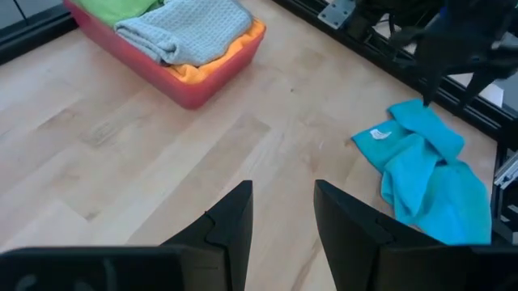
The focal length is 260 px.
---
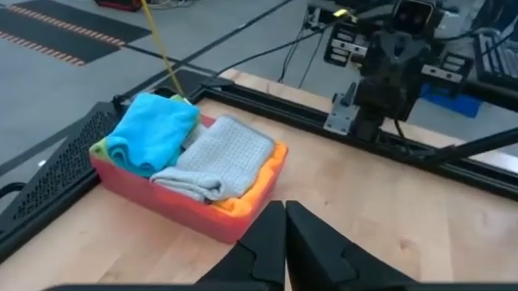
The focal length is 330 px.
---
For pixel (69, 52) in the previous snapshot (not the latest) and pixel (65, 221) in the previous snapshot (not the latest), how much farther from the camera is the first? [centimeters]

10.4 cm

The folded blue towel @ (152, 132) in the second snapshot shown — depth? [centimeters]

49.5 cm

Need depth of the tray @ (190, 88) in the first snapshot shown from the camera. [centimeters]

34.3 cm

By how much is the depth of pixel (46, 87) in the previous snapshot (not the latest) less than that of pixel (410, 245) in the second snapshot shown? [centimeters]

14.1 cm

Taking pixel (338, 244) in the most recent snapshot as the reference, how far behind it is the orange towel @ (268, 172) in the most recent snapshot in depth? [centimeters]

42.6 cm

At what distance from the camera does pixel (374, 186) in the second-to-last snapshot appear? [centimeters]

40.2 cm

